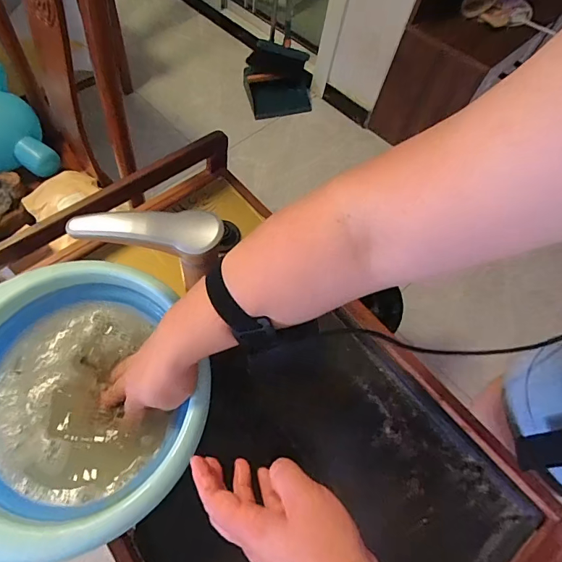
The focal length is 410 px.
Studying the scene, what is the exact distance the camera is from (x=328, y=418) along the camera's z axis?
55.8 centimetres

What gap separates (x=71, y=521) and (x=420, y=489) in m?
0.379

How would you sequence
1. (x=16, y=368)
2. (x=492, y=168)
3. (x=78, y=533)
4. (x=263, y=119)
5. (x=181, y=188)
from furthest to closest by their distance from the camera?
(x=263, y=119) → (x=181, y=188) → (x=16, y=368) → (x=78, y=533) → (x=492, y=168)

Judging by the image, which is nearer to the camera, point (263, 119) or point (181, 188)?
point (181, 188)

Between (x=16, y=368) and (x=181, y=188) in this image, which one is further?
(x=181, y=188)

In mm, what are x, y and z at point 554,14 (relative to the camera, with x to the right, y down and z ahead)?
(1008, -1005, 1563)

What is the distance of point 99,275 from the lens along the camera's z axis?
0.455m

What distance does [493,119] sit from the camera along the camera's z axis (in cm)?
21.3

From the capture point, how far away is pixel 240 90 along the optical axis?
171.4 centimetres

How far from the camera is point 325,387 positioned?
568mm

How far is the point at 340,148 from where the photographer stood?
5.236 ft

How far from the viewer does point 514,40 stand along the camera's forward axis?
53.58 inches

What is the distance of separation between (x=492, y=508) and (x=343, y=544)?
0.319 m

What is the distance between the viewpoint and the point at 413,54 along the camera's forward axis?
134.9cm

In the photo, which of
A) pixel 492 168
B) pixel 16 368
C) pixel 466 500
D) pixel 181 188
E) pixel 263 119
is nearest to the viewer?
pixel 492 168

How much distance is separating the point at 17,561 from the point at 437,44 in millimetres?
1549

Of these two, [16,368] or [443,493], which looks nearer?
[16,368]

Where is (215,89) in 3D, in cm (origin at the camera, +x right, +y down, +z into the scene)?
(-28.6, -82.8, 165.7)

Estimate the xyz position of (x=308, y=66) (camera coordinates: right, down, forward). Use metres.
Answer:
(0.123, -1.014, 1.856)

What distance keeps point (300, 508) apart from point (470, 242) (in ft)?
0.673

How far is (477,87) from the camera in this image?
1351 millimetres

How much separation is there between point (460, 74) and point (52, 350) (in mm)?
1390

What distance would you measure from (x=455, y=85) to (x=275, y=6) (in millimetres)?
1329
